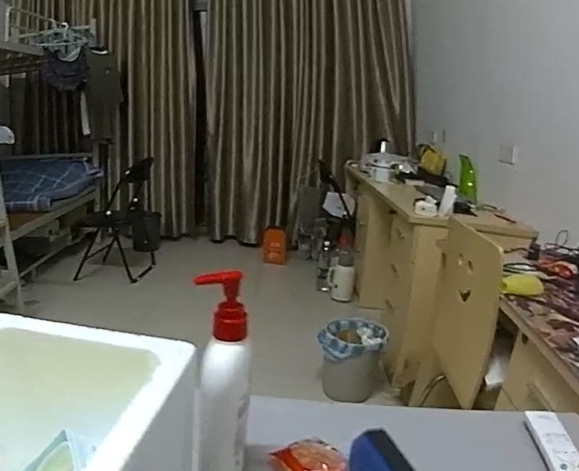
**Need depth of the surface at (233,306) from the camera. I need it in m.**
By my estimate, the surface at (233,306) is 0.36 m from the camera.

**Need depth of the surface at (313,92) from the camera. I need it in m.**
By my estimate, the surface at (313,92) is 3.68 m from the camera.

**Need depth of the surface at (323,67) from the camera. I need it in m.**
By my estimate, the surface at (323,67) is 3.63 m from the camera.

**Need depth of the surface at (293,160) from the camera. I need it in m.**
By my estimate, the surface at (293,160) is 3.79 m from the camera.

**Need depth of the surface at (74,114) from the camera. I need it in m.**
By my estimate, the surface at (74,114) is 3.59 m from the camera.

